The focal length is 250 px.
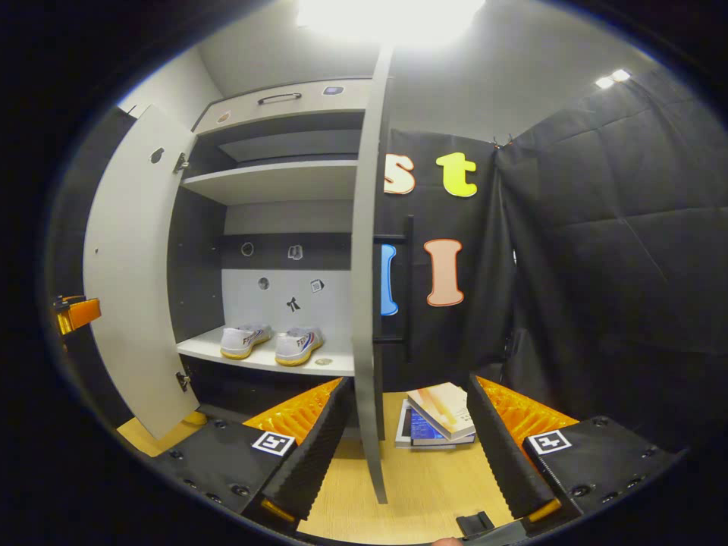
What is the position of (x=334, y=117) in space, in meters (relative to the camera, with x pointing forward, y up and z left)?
(0.451, 0.402, 0.090)

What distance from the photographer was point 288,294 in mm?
707

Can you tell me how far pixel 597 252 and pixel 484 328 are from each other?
0.64 meters

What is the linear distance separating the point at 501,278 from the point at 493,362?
0.46m

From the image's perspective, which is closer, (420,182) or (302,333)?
(302,333)

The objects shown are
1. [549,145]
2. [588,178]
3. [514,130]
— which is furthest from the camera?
[514,130]

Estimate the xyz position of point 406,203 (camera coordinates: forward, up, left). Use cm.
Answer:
(101.6, 34.7, -17.6)

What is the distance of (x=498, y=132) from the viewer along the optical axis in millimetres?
1062

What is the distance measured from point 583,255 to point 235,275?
1096 millimetres

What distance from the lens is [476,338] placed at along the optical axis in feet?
3.15

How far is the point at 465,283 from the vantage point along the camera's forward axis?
0.99 m

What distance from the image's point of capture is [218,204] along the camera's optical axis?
0.64 meters

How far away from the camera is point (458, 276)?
988mm

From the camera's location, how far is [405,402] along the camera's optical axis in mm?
712

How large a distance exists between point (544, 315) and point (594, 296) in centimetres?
27.6

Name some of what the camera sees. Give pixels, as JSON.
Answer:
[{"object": "wooden floor", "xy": [408, 485]}]

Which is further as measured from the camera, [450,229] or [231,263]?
[450,229]

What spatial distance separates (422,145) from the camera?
3.494ft
